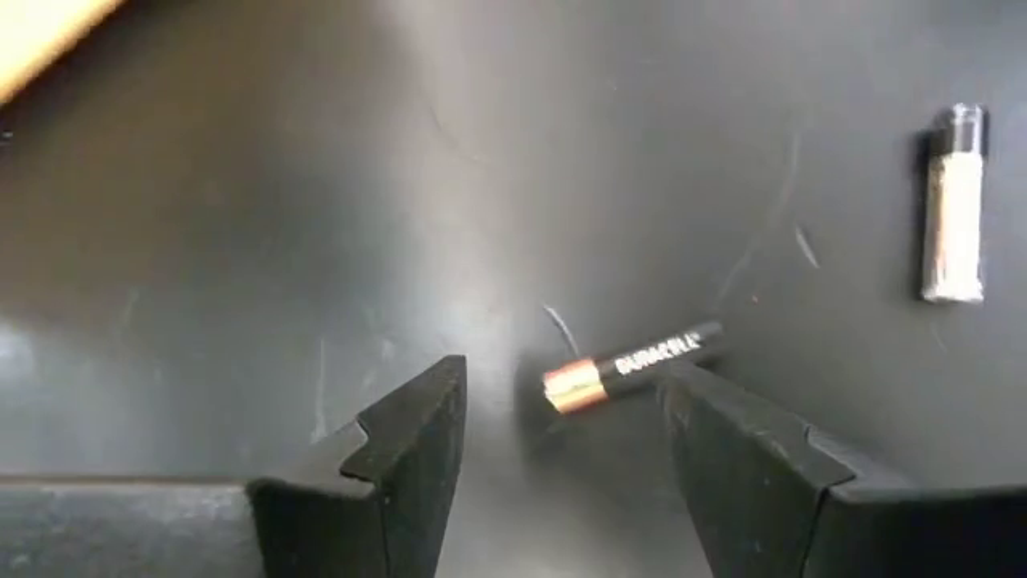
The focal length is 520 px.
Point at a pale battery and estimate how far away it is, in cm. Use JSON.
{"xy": [953, 209], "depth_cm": 12.7}
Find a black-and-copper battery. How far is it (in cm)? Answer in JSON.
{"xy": [631, 365], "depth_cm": 13.6}
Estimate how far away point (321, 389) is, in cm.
16.1
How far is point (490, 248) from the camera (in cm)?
15.9
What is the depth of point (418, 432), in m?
0.07
